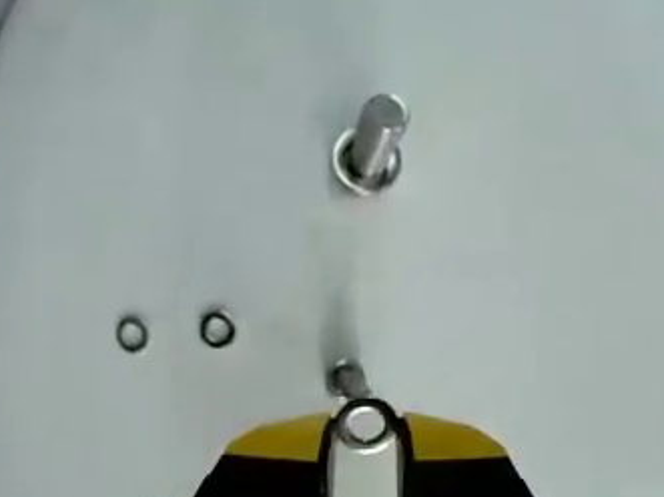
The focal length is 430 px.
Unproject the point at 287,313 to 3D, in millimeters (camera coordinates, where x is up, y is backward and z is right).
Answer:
(-32, -208, -22)

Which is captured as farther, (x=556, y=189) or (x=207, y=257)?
(x=556, y=189)

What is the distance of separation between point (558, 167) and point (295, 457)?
0.23 m

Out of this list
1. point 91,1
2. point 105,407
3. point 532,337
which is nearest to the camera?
point 105,407

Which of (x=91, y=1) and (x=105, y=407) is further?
(x=91, y=1)

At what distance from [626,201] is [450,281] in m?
0.15

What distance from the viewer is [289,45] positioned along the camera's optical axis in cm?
23.6

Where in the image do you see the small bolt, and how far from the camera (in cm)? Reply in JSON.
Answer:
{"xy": [346, 379], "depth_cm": 20.0}

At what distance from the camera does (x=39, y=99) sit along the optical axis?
21.9cm

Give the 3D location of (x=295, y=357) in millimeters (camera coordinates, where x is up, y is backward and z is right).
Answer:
(-54, -204, -18)

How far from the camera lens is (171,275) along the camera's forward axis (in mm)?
207

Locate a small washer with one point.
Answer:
(366,421)

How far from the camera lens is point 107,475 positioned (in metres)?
0.18

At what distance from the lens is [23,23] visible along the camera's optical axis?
23.0cm

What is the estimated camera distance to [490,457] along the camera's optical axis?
83 mm

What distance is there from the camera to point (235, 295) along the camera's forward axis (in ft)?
0.68

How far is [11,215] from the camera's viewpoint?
205 millimetres

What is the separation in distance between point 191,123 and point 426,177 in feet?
0.44

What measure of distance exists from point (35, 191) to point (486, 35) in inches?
12.15
